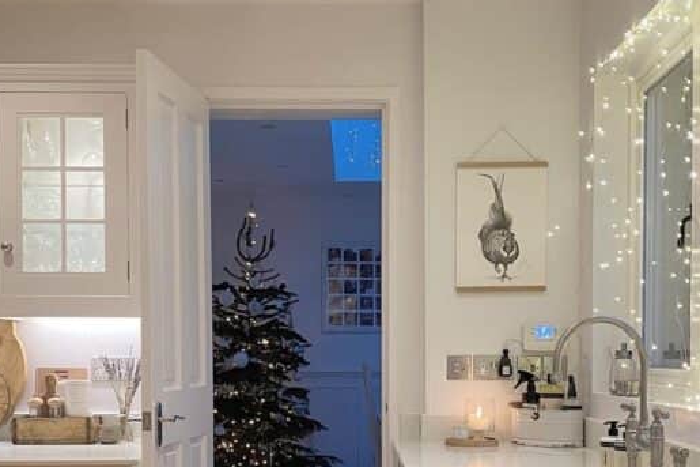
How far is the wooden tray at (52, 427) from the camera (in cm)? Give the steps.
Endpoints: (11, 429), (92, 429)
Real span ≈ 28.4 cm
Apparent span = 92 − 11 = 81 px
Focal length ≈ 1020 px
Depth = focal length × real span / apparent span = 1020 × 28.4 / 81 = 357.6 cm
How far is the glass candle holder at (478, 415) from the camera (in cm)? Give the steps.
Endpoints: (480, 400), (480, 435)
Real span ≈ 12.6 cm
Apparent span = 435 − 400 = 35 px
Depth = focal length × real span / apparent span = 1020 × 12.6 / 35 = 367.2 cm
